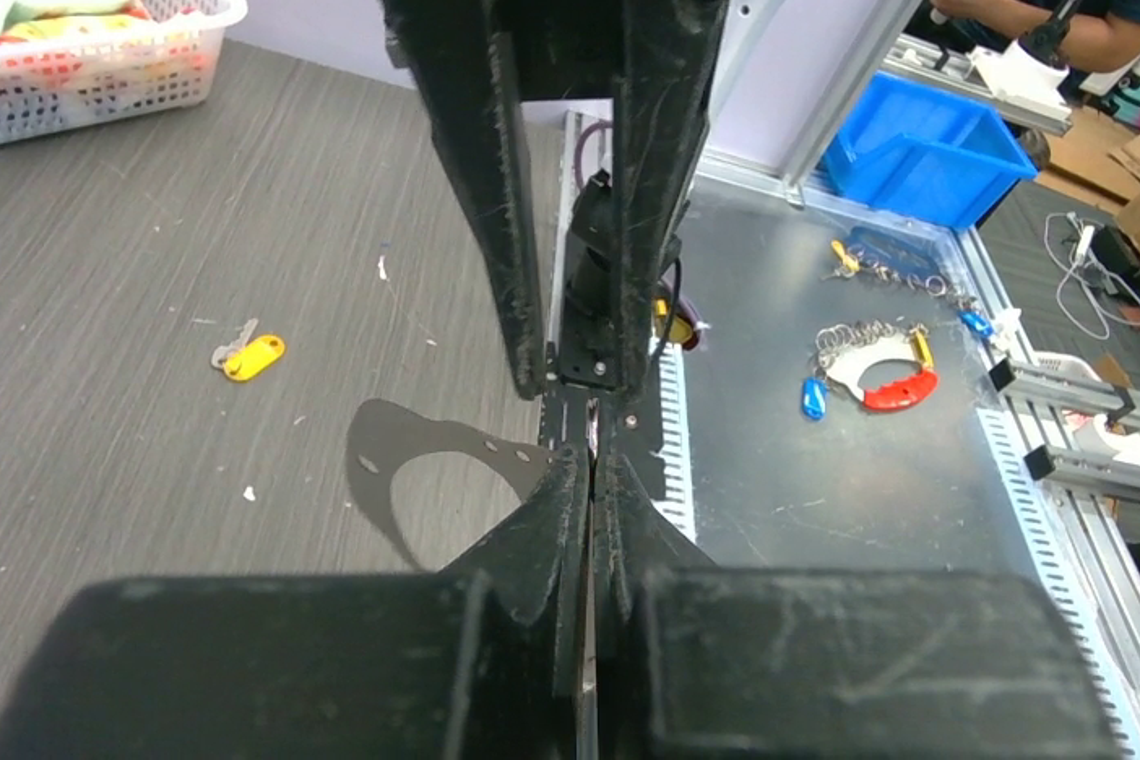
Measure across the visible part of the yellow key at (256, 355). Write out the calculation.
True size ≈ 4.7 cm
Opposite edges: (227, 377), (280, 339)
Size in pixels = sqrt((280 - 227)^2 + (377 - 339)^2) = 65 px
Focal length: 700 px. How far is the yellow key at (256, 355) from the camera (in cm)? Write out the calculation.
Distance from the camera = focal length * true size / size in pixels = 700 * 4.7 / 65 = 50.6 cm
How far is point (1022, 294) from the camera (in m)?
2.57
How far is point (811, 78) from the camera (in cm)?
81.5
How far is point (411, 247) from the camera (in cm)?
64.1
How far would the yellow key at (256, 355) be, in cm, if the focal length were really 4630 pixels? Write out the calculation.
Distance from the camera = focal length * true size / size in pixels = 4630 * 4.7 / 65 = 334.8 cm
